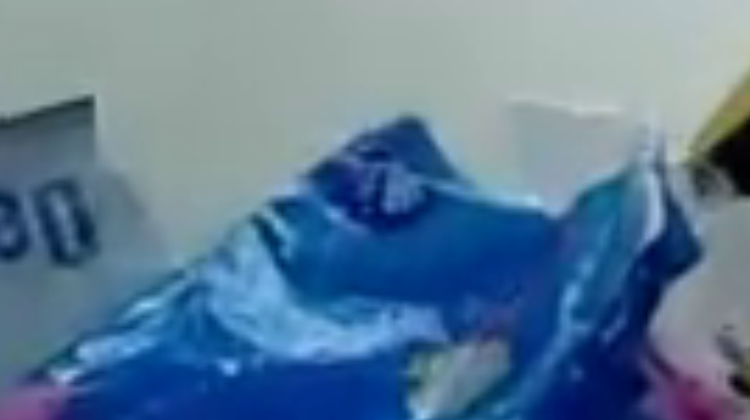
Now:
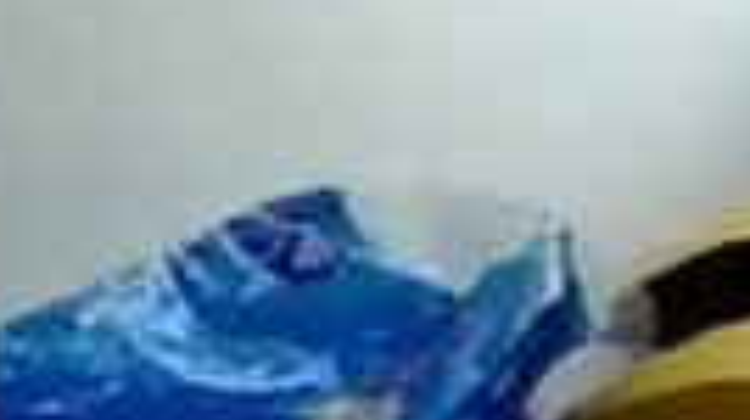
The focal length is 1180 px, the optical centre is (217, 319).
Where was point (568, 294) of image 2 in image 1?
moved
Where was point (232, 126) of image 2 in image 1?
out of view
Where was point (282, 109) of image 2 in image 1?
out of view
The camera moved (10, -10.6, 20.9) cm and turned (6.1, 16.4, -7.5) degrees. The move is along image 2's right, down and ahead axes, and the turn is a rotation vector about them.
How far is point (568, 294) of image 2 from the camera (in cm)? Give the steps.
In image 1: it moved, so can't triangulate
Estimated depth ≈ 18.9 cm
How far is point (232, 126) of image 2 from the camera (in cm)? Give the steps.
In image 1: out of view, so can't triangulate
Estimated depth ≈ 25.6 cm
